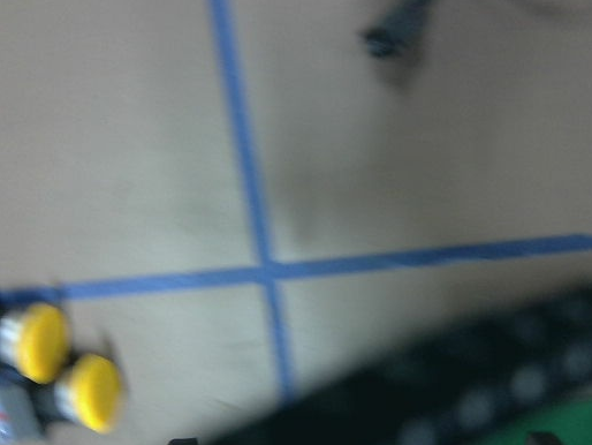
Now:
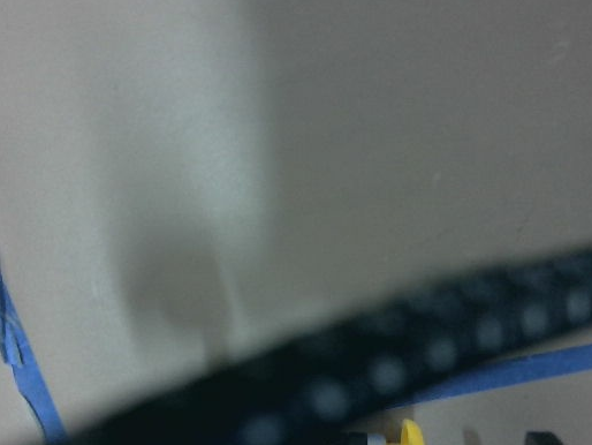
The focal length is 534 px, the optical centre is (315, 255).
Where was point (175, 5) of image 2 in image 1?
out of view
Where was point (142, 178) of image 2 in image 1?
out of view
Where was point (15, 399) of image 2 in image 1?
out of view
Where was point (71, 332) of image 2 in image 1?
out of view
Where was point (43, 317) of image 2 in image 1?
out of view
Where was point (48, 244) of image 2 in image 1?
out of view
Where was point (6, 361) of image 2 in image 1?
out of view
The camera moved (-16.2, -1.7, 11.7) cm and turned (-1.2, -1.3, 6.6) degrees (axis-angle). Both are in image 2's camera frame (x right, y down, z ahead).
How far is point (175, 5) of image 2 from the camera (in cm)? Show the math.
Same point in image 1: out of view, so can't triangulate
Depth ≈ 15.4 cm
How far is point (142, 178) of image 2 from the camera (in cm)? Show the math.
Same point in image 1: out of view, so can't triangulate
Depth ≈ 16.8 cm
